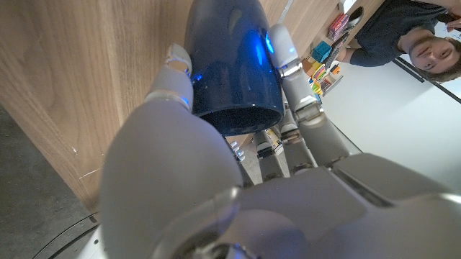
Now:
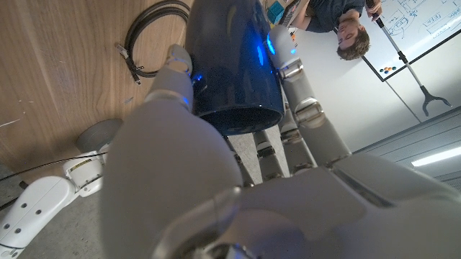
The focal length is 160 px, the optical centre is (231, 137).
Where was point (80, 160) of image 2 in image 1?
hidden
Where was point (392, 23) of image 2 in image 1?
out of view
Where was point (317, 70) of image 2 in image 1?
[370, 100]
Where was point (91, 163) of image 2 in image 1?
hidden
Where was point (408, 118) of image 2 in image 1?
out of view
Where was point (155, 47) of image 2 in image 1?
hidden
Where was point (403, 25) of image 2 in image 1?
out of view
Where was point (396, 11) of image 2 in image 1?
out of view
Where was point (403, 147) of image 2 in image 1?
out of view
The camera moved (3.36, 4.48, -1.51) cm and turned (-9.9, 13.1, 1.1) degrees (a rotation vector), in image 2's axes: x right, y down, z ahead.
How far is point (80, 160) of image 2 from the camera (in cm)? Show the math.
In image 1: hidden, so can't triangulate
Estimated depth ~ 32.7 cm
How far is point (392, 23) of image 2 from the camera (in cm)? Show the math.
In image 1: out of view, so can't triangulate
Estimated depth ~ 144.6 cm
